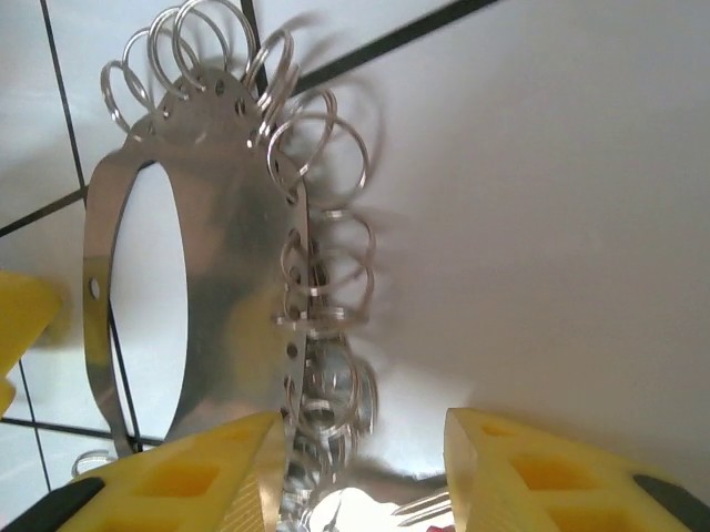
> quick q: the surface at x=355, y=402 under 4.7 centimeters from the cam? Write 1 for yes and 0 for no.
0
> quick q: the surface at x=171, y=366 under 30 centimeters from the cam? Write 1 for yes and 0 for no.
1
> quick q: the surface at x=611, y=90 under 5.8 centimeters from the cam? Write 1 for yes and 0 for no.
0
